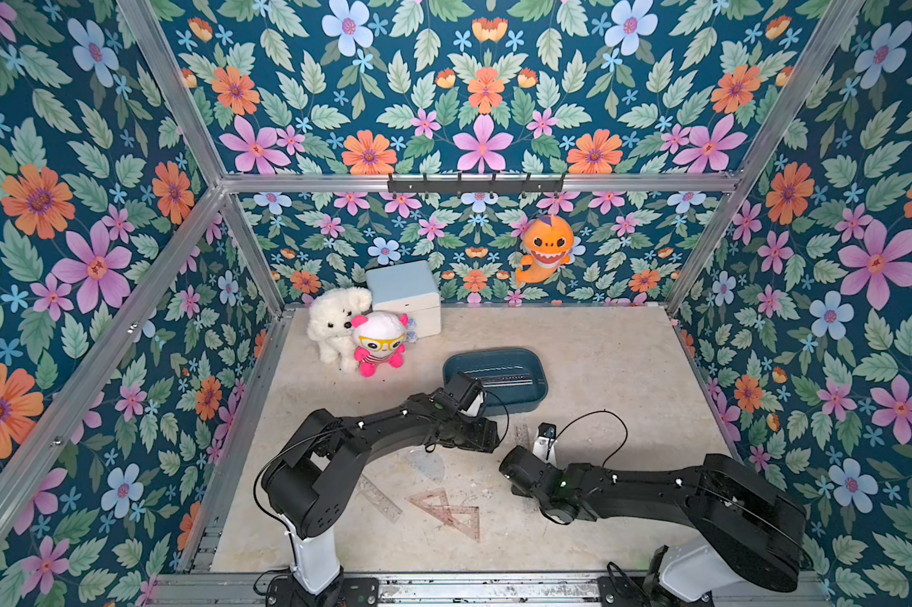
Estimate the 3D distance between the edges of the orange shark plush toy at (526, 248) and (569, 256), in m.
0.108
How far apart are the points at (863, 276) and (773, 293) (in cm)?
19.4
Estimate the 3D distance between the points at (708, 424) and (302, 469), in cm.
92.9
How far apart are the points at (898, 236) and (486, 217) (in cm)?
74.3
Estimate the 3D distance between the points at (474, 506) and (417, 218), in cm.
69.7
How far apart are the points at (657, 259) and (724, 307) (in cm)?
21.2
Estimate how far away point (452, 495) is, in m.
0.881
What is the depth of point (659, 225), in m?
1.060
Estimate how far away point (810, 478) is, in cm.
79.9
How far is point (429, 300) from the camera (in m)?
1.066
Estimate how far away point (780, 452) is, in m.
0.871
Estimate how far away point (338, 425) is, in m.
0.527
